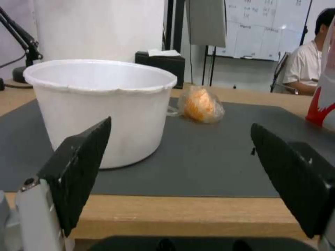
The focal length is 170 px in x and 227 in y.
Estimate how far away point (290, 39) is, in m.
2.805
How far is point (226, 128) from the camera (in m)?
0.418
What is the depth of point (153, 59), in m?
0.657
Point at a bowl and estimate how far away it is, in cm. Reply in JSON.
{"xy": [101, 104], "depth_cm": 19.8}
